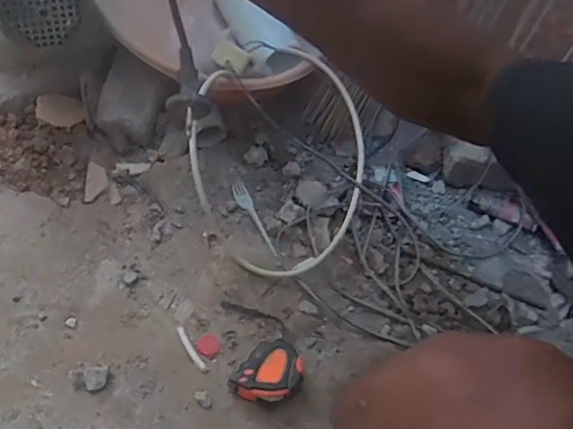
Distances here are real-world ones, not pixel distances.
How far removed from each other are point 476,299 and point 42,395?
0.61 m

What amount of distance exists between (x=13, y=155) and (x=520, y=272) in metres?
0.81

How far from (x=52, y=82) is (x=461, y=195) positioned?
2.361 ft

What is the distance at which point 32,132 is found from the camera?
89.5cm

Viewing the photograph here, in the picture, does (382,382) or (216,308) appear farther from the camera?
(216,308)

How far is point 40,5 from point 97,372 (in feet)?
1.62

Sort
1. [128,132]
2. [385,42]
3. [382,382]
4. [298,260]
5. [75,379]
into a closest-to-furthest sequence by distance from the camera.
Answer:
1. [382,382]
2. [385,42]
3. [75,379]
4. [298,260]
5. [128,132]

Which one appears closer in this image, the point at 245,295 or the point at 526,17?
the point at 245,295

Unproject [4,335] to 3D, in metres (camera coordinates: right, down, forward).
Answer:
(-0.373, 0.161, 0.697)

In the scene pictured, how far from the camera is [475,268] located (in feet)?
2.89

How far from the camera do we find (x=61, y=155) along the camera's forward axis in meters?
0.89

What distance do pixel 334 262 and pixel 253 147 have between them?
26.9 centimetres

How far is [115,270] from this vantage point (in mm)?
795

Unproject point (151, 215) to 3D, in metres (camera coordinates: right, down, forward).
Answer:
(-0.217, 0.002, 0.874)

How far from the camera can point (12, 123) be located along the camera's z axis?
2.954 feet

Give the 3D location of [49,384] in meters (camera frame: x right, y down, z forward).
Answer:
(-0.303, 0.217, 0.675)

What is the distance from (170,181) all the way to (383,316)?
0.39m

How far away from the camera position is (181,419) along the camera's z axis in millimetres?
670

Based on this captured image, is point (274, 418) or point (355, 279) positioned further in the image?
point (355, 279)

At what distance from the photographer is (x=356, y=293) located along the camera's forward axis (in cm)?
82.4

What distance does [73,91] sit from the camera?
3.162 feet

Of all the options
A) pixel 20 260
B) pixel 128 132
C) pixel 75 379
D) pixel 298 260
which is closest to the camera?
pixel 75 379

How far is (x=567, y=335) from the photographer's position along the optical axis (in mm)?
834
